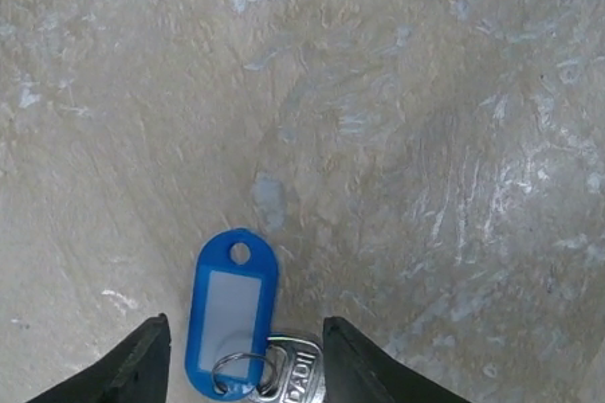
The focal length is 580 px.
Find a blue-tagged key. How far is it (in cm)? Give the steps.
Position in the image: (238, 269)
Opposite edges: (220, 399), (243, 228)
Size in the image = sqrt((243 - 220)^2 + (399 - 228)^2) = 173 px
Real size: about 4.8 cm
Distance from the camera = focal length * real size / size in the image = 580 * 4.8 / 173 = 16.1 cm
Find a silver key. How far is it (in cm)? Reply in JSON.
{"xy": [289, 394], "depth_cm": 16.5}
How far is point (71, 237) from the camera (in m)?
0.162
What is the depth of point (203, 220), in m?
0.159
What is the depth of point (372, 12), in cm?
14.6
